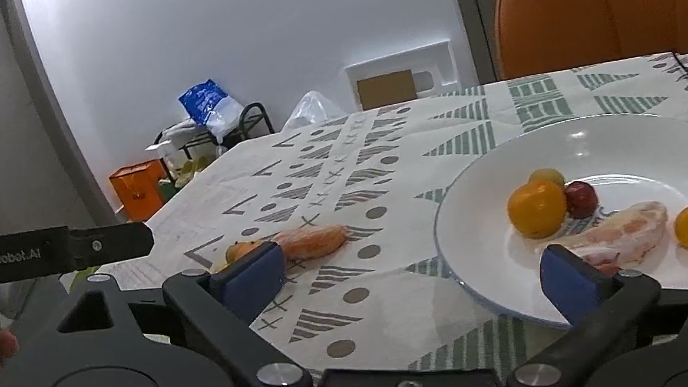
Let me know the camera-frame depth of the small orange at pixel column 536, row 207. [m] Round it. 0.26 metres
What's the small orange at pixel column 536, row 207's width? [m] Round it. 0.04 metres
